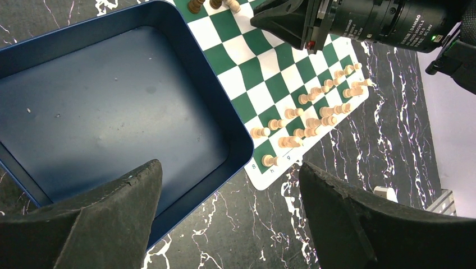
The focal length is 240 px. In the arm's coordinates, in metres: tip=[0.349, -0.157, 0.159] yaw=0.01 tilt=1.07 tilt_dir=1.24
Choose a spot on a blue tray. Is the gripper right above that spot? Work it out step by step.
Blue tray: pixel (114, 101)
Spot straight below the gripper: (163, 162)
Offset right in the image ≈ -0.052 m
Offset up in the image ≈ 0.063 m
Image right, in the arm's axes = (cos(yaw), sin(yaw)) = (cos(0.01), sin(0.01)) = (1.000, 0.010)
Image up, in the arm's axes = (-sin(yaw), cos(yaw)) = (-0.010, 1.000)
Move = offset right · image right + offset up · image up = -0.052 · (1.000, 0.010) + 0.063 · (-0.010, 1.000) = (-0.053, 0.062) m
Target = tip + move = (0.349, -0.157) + (-0.053, 0.062) = (0.296, -0.095) m
Length of the move = √((-0.053)² + 0.062²) = 0.082 m
Lined up (within 0.02 m)? 0.082 ≥ 0.02, so no
